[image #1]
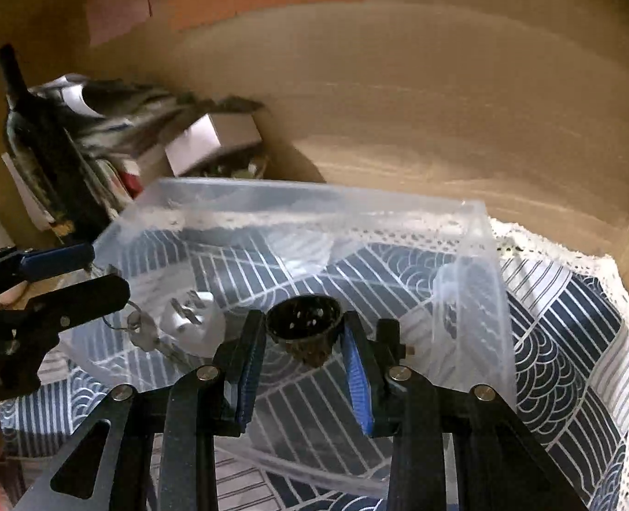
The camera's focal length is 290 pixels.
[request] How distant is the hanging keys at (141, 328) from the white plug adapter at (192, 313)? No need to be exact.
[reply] That's roughly 0.04m.
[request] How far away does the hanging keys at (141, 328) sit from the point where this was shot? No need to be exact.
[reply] Looks like 0.13m.
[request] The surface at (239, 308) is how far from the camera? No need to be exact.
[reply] The depth is 0.20m.
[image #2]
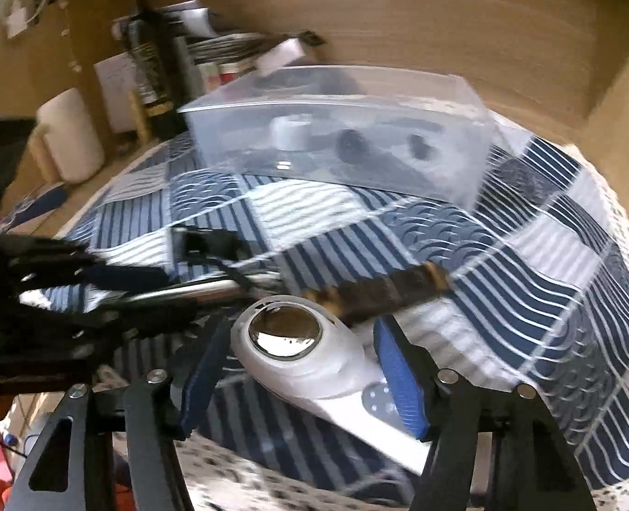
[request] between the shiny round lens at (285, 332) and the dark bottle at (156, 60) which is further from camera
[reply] The dark bottle lies farther out.
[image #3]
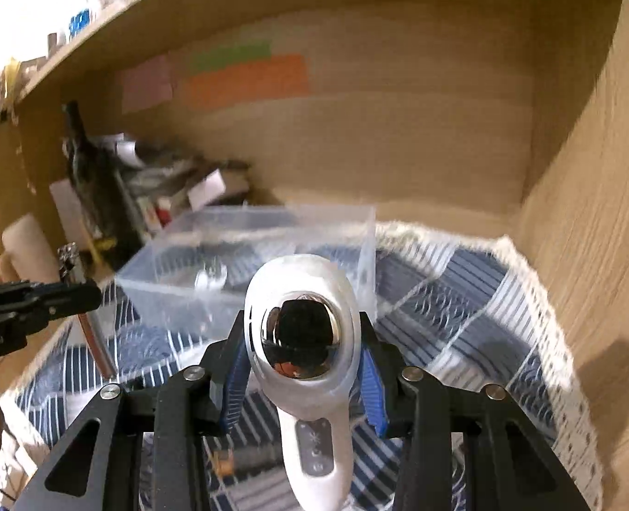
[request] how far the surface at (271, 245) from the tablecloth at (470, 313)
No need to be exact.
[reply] Looks like 0.26m.
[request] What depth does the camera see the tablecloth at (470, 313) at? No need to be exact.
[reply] It's about 0.26m away.
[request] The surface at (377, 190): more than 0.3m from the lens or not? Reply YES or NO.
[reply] YES
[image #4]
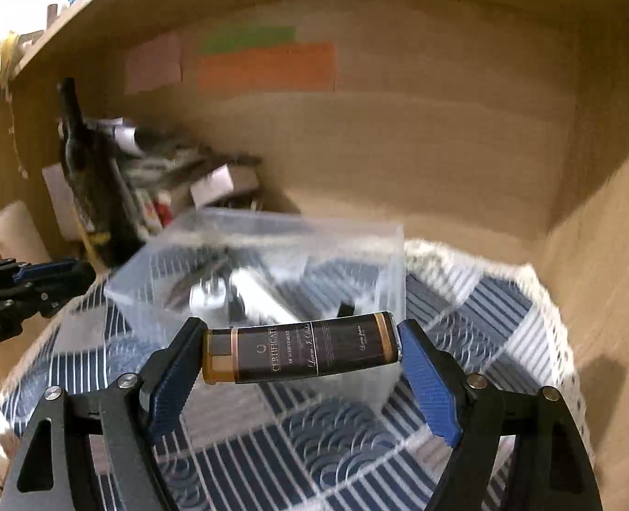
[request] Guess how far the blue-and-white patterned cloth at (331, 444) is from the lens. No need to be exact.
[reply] Roughly 0.18m from the viewpoint.
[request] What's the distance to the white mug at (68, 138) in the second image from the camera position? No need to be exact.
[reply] About 0.27m.
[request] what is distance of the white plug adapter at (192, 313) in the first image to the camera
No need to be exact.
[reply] The camera is 0.16m from the white plug adapter at (192, 313) in the first image.
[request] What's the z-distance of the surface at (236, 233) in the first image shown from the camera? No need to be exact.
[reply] I'd say 0.24m.
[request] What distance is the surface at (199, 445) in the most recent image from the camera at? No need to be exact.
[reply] Depth: 0.17m.
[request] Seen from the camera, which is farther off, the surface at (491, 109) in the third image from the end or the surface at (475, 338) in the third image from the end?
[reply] The surface at (491, 109) in the third image from the end.
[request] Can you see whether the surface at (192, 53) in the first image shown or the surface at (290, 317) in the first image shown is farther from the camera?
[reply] The surface at (192, 53) in the first image shown is further.
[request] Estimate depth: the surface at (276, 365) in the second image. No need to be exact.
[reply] 0.10m or so.
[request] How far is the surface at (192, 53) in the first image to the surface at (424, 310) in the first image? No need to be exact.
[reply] It comes to 0.33m.
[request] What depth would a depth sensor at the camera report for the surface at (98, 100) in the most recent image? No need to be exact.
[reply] Somewhere near 0.38m.
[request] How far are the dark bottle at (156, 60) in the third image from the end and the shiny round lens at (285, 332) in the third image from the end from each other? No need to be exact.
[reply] Roughly 0.38m.
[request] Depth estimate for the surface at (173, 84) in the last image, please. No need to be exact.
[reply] Depth: 0.34m.
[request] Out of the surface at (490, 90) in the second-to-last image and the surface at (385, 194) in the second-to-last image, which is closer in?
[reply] The closer one is the surface at (490, 90) in the second-to-last image.
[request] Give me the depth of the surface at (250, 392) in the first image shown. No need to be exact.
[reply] The depth is 0.08m.
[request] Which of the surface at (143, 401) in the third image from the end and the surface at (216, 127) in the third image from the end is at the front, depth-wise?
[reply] The surface at (143, 401) in the third image from the end sits closer.
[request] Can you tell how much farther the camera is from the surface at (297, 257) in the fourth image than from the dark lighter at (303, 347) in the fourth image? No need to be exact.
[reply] 0.24m more distance.
